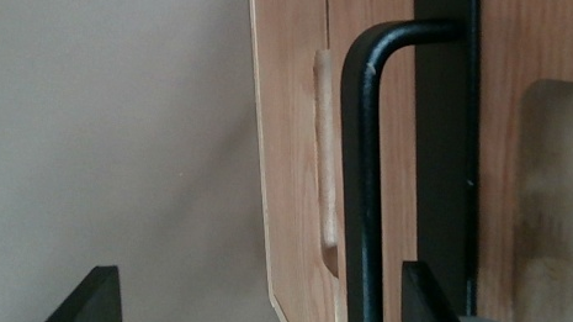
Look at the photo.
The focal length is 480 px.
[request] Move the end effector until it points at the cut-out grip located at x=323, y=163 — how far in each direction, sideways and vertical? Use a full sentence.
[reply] In the wrist camera view, aligning the jaws with the cut-out grip located at x=323, y=163 takes a move of 28mm to the right and 3mm up.
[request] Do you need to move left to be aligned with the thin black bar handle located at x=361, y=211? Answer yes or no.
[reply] No.
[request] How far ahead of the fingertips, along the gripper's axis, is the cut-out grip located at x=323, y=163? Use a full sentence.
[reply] Only counting the approach direction, the cut-out grip located at x=323, y=163 is forward of the fingertip plane by 86mm.
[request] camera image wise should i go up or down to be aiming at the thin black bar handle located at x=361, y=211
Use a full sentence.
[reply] To point straight at the thin black bar handle located at x=361, y=211, the robot's hand shifts in its camera picture up.
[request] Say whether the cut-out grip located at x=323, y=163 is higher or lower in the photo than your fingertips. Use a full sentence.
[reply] The cut-out grip located at x=323, y=163 is higher in the photo.
